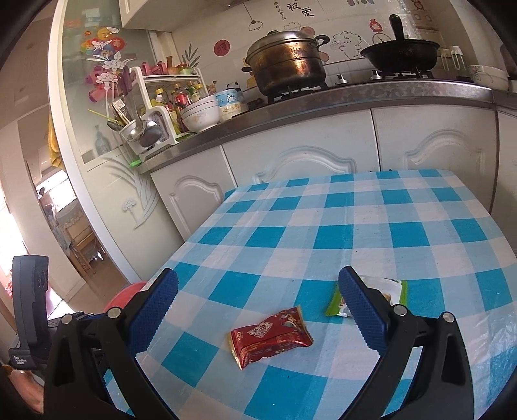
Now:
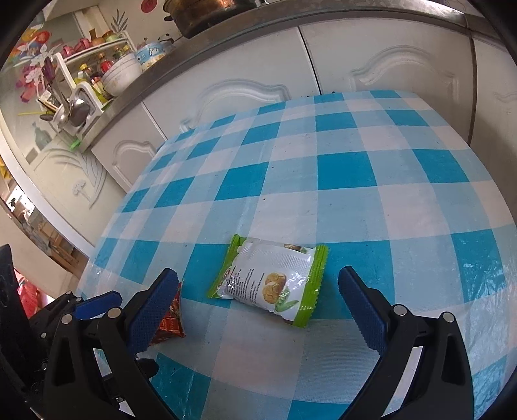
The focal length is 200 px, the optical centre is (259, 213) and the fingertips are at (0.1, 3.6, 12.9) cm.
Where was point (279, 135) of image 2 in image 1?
[356, 203]
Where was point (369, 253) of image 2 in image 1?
[429, 285]
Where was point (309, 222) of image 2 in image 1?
[391, 267]
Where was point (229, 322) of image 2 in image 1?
[342, 334]
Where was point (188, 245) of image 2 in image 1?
[295, 280]
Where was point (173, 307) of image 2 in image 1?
[293, 324]
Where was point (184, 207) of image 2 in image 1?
[283, 250]
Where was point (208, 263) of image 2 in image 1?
[319, 294]
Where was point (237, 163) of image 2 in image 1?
[326, 222]
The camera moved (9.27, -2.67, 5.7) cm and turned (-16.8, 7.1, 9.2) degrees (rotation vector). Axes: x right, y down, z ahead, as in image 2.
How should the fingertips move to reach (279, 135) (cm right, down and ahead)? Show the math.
Same point in image 1: (356, 203)
Lens distortion: too large to triangulate
Depth ~ 27.0 cm
Right of the camera ~ 2.8 cm
Down from the camera ~ -11.3 cm
From the fingertips = (right, down, depth) - fingertips = (2.8, -11.3, 27.0) - (0.1, 3.6, 12.9) = (2.7, -14.9, 14.1) cm
Would the fingertips close on that exact spot? no
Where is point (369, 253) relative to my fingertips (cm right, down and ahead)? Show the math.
Same point in image 1: (429, 285)
Lens distortion: too large to triangulate
Depth ~ 12.3 cm
Right of the camera ~ 7.7 cm
Down from the camera ~ 2.8 cm
From the fingertips = (right, down, depth) - fingertips = (7.7, 2.8, 12.3) - (0.1, 3.6, 12.9) = (7.6, -0.8, -0.6) cm
Would the fingertips close on that exact spot? no
